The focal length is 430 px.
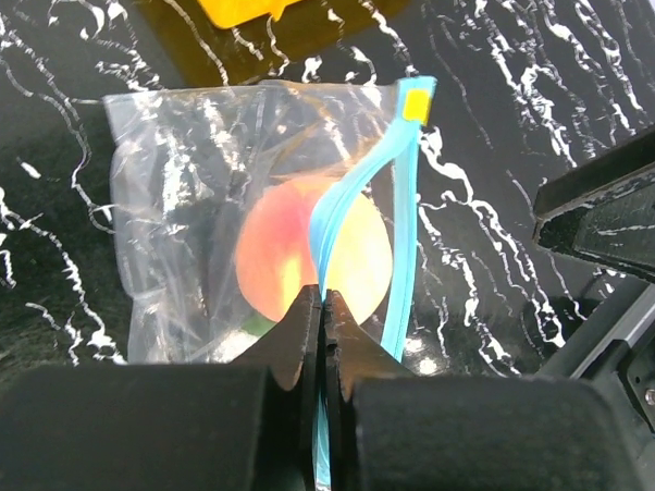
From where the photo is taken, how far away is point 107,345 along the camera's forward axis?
22.1cm

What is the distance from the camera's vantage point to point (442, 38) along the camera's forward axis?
0.351m

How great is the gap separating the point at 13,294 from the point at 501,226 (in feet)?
1.076

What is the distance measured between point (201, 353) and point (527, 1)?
428 mm

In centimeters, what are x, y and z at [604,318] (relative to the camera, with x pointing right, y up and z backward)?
(25.2, -6.6, -38.1)

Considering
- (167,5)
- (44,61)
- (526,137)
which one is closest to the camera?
(44,61)

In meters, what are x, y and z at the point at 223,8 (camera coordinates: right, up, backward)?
(-0.062, 0.142, -0.252)

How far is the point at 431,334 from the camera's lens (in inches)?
11.84

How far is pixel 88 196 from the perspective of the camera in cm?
22.8

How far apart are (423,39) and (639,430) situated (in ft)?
1.244

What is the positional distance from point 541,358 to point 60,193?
0.355 m

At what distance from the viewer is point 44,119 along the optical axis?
22.6 centimetres

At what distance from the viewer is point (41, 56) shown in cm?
23.0

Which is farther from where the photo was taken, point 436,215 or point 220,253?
point 436,215

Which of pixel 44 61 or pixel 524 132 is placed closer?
pixel 44 61

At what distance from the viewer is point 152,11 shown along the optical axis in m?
0.258

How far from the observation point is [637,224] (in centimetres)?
13.3

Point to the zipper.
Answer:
(398, 199)
